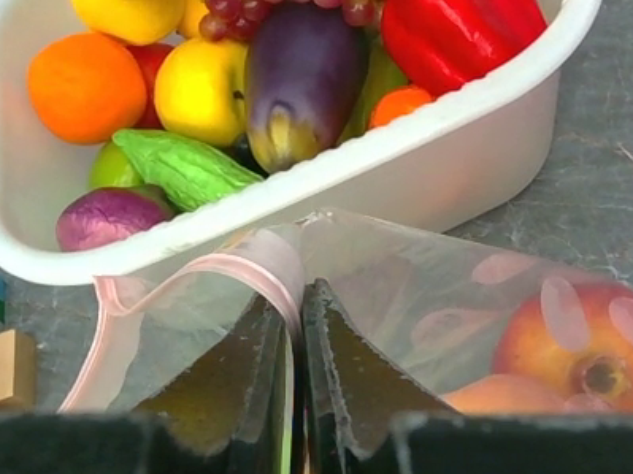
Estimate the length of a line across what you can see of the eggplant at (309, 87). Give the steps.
True size ≈ 6.4 cm
Opposite edges: (248, 87), (360, 87)
Size in pixels = 360 − 248 = 112 px
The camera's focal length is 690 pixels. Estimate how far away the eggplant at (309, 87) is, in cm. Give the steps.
Depth = focal length × true size / size in pixels = 690 × 6.4 / 112 = 39.4 cm
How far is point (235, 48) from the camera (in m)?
0.441
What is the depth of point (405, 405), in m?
0.080
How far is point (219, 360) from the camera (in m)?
0.096
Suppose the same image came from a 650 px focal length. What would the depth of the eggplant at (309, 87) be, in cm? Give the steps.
Depth = focal length × true size / size in pixels = 650 × 6.4 / 112 = 37.1 cm
